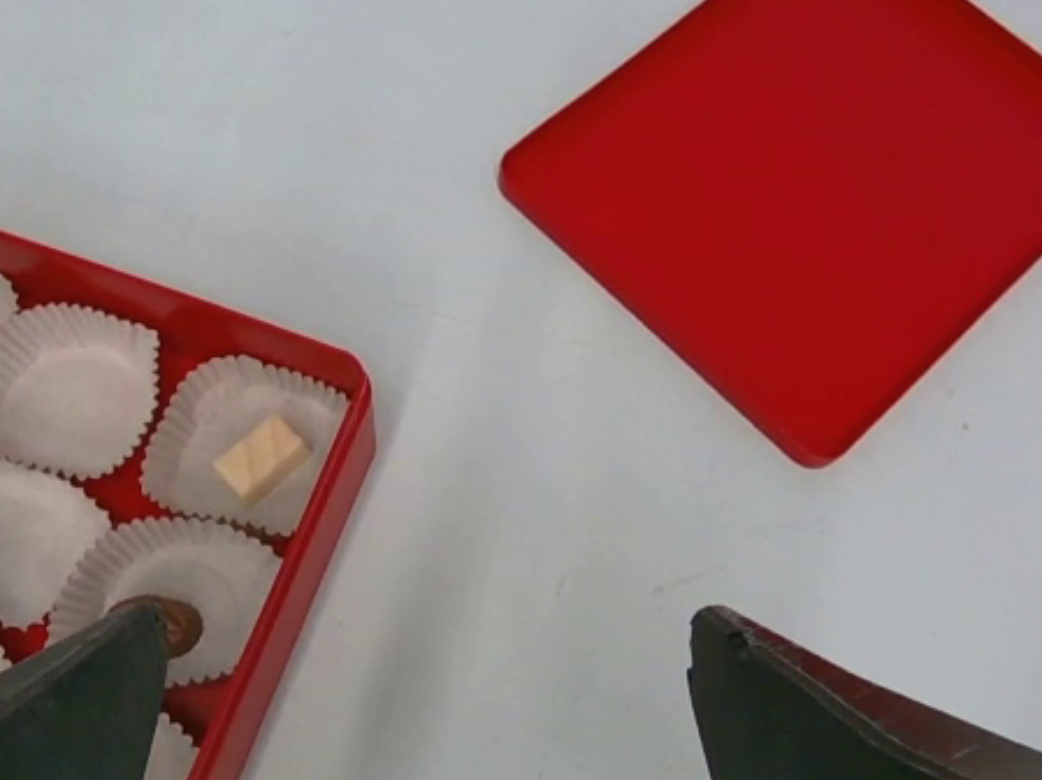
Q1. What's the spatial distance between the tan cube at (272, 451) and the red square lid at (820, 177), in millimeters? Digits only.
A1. 285

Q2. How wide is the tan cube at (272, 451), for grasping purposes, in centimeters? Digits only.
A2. 2.2

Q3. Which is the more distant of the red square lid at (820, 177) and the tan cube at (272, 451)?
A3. red square lid

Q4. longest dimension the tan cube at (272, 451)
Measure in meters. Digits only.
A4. 0.033

